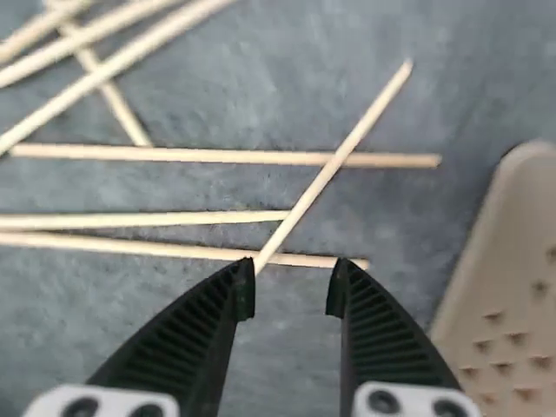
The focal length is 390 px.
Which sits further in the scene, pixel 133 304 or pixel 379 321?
pixel 133 304

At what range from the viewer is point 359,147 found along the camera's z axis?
19.1 centimetres

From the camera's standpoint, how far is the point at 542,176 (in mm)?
178

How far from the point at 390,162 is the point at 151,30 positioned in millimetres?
124

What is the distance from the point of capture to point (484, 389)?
17.9 centimetres

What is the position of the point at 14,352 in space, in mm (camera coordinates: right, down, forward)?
(-141, 74, 202)

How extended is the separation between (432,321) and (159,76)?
0.19 m

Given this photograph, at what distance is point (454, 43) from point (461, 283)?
0.396ft

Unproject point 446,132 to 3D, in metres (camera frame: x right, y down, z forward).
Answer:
(0.079, -0.038, 0.194)

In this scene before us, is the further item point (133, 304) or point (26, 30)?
point (133, 304)

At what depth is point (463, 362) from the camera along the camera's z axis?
0.20 metres

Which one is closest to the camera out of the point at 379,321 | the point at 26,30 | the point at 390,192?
the point at 379,321

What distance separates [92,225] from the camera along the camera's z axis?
0.19 metres

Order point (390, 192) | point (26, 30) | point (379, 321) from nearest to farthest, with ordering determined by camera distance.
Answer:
point (379, 321)
point (26, 30)
point (390, 192)

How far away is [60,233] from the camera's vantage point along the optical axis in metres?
0.19

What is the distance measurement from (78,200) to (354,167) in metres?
0.13

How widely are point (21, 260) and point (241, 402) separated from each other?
13.8cm

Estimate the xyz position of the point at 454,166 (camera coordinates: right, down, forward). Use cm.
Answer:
(8.5, -2.2, 19.9)

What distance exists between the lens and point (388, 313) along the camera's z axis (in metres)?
0.10

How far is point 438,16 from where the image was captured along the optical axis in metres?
0.18

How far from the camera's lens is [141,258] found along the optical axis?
0.640 feet

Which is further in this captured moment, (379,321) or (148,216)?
(148,216)

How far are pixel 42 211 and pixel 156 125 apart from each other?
0.07m
